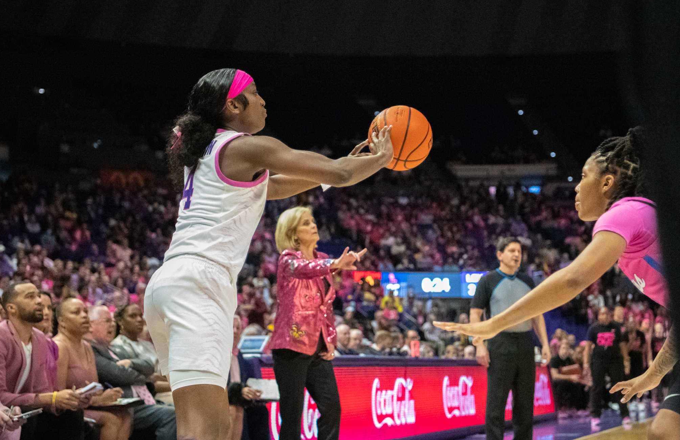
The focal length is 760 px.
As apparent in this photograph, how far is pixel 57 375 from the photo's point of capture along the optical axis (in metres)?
5.81

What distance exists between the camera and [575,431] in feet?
34.3

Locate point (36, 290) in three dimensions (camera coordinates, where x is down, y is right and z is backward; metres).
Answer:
(0.52, -2.27, -5.70)

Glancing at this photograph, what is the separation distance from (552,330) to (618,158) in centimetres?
1752

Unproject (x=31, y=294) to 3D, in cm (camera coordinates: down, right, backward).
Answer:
(56, -230, -568)

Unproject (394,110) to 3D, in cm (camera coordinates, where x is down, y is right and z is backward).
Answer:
(-61, 31, -425)

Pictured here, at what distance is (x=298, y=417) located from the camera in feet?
17.6

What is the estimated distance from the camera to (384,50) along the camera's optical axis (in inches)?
930

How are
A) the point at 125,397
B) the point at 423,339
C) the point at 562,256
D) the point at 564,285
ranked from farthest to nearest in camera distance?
the point at 562,256 → the point at 423,339 → the point at 125,397 → the point at 564,285

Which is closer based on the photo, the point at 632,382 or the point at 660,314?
the point at 632,382

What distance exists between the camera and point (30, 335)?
5704mm

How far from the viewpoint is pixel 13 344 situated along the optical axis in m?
5.47

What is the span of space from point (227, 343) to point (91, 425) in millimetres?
3358

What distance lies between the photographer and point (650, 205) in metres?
2.80

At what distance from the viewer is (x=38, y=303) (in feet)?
18.7

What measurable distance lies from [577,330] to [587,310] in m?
0.58

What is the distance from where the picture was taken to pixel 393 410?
839cm

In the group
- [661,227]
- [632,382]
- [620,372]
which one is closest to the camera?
[661,227]

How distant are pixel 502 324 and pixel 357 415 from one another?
17.8 ft

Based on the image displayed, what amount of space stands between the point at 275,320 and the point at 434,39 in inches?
763

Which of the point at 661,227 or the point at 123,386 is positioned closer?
the point at 661,227

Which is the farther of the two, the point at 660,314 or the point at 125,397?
the point at 660,314

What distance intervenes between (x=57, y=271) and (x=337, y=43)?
12828 mm
